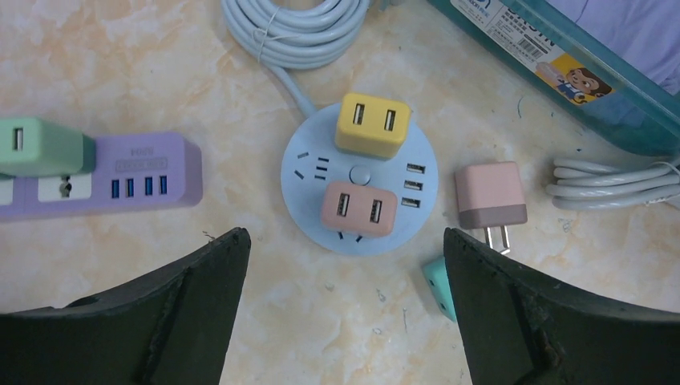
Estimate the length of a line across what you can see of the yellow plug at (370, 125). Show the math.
Actual span ~ 4.0 cm
Opposite edges: (337, 119), (406, 133)
Span in pixels = sqrt((406 - 337)**2 + (133 - 119)**2) = 70 px
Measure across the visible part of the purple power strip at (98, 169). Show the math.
Actual span ~ 5.0 cm
Opposite edges: (96, 138), (102, 212)
Span in pixels = sqrt((102 - 96)**2 + (212 - 138)**2) = 74 px
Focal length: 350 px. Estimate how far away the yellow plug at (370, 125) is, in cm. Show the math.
Distance = focal length * actual span / span in pixels = 350 * 4.0 / 70 = 20.0 cm
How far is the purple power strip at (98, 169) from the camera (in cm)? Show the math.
Distance = focal length * actual span / span in pixels = 350 * 5.0 / 74 = 23.6 cm
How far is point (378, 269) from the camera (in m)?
0.26
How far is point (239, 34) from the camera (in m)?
0.25
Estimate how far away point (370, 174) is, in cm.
23.7
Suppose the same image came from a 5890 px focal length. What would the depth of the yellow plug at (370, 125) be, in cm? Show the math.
Distance = focal length * actual span / span in pixels = 5890 * 4.0 / 70 = 336.6 cm
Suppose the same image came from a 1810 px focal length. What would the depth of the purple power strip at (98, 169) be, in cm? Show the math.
Distance = focal length * actual span / span in pixels = 1810 * 5.0 / 74 = 122.3 cm
